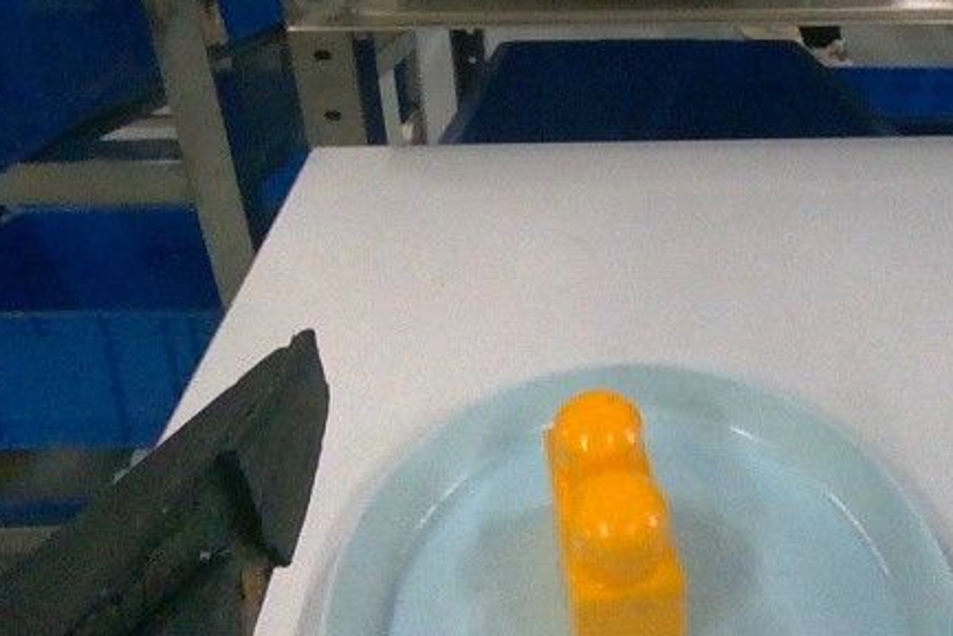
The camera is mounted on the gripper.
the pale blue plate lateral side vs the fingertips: Right.
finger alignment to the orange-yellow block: 0.7 centimetres left and 13.2 centimetres down.
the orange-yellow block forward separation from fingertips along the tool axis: 7.4 centimetres.
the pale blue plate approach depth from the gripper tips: 10.6 centimetres.
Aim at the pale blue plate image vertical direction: Down.
